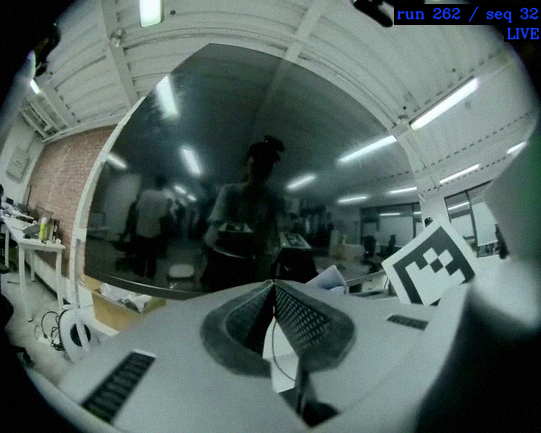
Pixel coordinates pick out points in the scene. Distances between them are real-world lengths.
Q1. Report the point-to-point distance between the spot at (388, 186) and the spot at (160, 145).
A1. approx. 65.8 cm

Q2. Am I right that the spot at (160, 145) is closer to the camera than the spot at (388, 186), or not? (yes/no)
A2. yes

